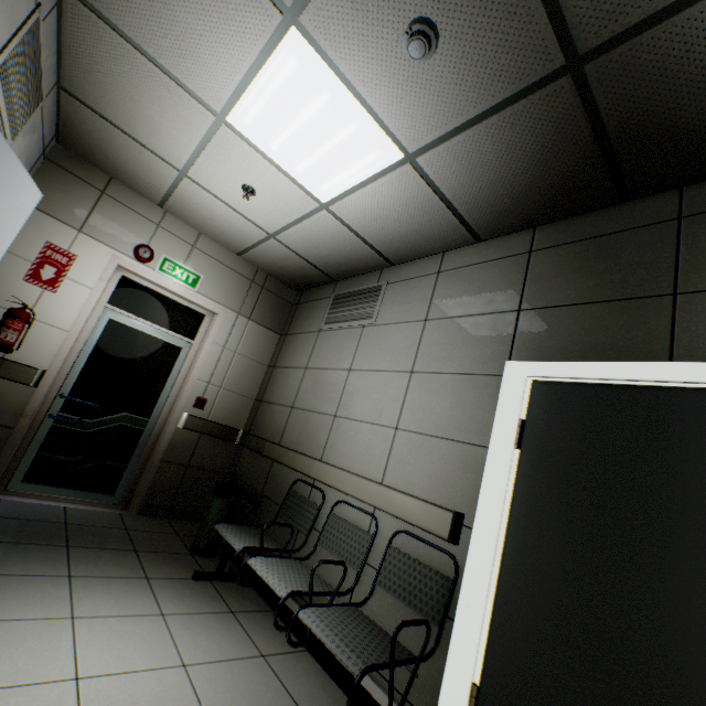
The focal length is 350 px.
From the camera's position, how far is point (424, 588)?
6.87ft

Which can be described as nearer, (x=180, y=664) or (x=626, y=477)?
(x=626, y=477)

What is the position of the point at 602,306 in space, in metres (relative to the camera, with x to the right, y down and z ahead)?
(1.48, -0.28, 2.09)

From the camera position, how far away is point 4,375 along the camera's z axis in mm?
3234

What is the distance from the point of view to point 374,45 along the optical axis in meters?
1.82

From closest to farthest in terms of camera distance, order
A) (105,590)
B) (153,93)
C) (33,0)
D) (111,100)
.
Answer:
(33,0) → (105,590) → (153,93) → (111,100)

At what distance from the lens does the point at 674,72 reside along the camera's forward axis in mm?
1558

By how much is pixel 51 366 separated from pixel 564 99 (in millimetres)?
4589

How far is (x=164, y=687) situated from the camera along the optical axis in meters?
1.73

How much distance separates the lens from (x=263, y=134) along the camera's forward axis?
2598mm

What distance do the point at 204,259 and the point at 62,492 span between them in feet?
9.68

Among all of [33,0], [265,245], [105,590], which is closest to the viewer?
[33,0]

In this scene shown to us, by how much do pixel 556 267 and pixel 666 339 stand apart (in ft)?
2.69

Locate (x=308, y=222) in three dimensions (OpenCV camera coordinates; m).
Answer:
(-0.44, -1.29, 3.47)

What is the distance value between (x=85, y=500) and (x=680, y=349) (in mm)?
5129

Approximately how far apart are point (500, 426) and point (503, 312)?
85cm

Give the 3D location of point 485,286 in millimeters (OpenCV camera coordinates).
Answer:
(1044, -524, 2771)

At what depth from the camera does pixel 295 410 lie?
4.01 m

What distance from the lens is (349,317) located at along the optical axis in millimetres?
3959

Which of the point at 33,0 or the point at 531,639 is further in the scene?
the point at 33,0

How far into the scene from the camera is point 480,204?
2600 millimetres

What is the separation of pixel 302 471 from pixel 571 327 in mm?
2556
